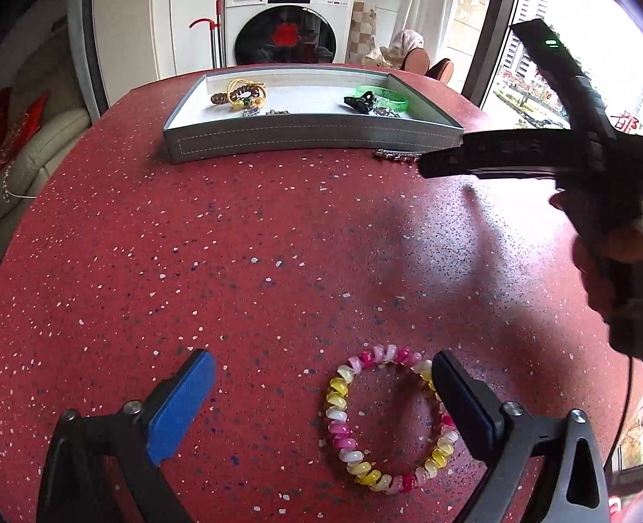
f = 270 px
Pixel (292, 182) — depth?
19 centimetres
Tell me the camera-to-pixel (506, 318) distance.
14 centimetres
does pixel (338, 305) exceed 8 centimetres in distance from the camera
Yes
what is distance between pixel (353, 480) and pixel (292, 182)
19 centimetres
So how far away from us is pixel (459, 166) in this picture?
15 centimetres
